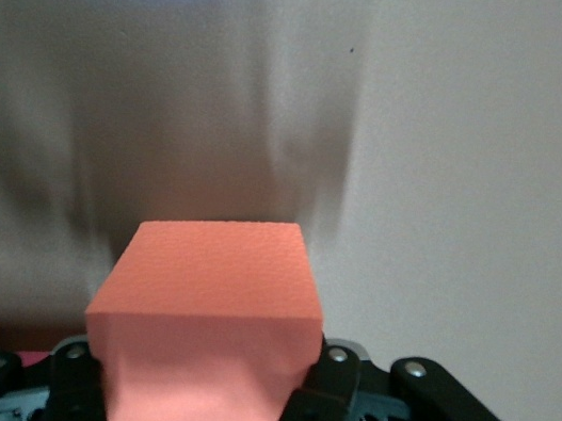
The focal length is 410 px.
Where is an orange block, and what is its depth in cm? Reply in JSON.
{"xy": [204, 318], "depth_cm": 9.9}
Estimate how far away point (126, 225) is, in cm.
15.5
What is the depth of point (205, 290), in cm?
11.0
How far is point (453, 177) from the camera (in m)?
0.160
